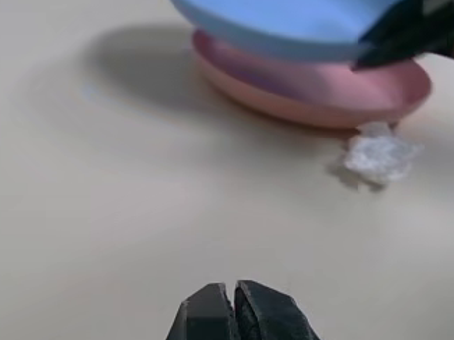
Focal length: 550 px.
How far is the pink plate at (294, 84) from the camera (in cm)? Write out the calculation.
True size ≈ 15.3 cm
Edges: (200, 70), (422, 103)
Size in pixels = √((422 - 200)² + (103 - 70)²) = 224 px
Distance from the camera = focal length × true size / size in pixels = 550 × 15.3 / 224 = 37.6 cm
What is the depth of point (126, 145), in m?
0.33
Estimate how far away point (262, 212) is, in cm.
29.5
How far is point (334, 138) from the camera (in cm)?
36.8
